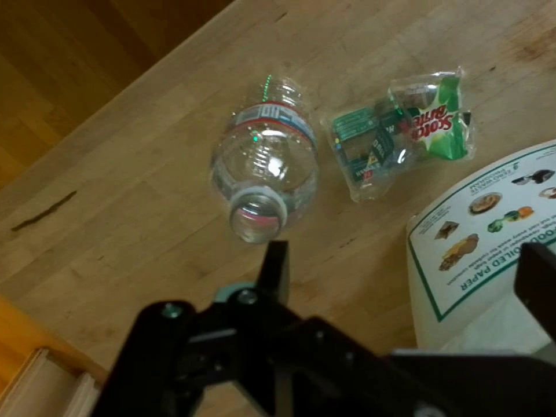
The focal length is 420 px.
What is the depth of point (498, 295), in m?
0.269
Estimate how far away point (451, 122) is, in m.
0.368
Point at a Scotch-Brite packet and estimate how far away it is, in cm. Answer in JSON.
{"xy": [427, 93], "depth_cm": 35.3}
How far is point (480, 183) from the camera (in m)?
0.375
